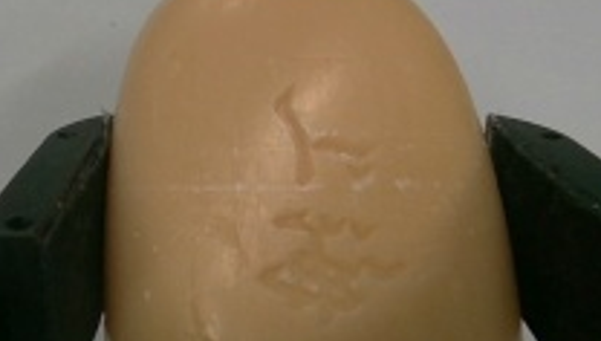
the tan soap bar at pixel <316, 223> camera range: 7.9cm.
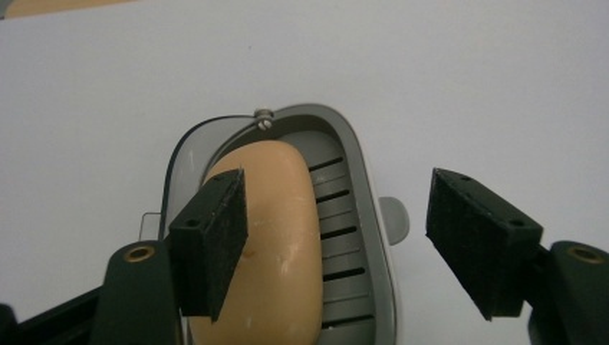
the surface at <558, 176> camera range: 19.4cm.
